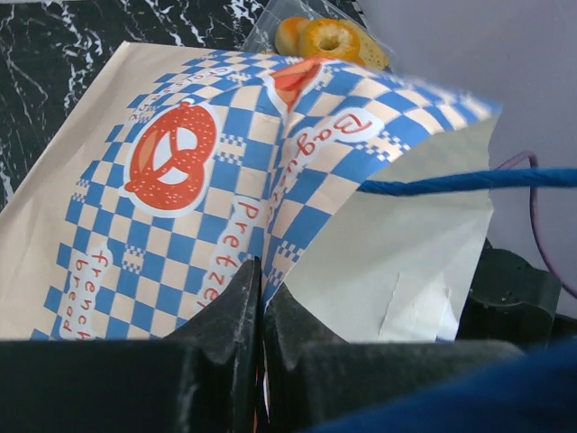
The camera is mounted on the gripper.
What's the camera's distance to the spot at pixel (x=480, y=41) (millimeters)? ~647 millimeters
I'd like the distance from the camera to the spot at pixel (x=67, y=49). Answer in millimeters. ~453 millimeters
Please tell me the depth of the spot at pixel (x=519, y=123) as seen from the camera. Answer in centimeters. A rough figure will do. ~66 centimeters
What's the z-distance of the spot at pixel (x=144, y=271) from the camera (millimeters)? ~177 millimeters
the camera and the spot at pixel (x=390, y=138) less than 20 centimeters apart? yes
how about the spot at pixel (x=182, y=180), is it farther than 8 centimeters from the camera yes
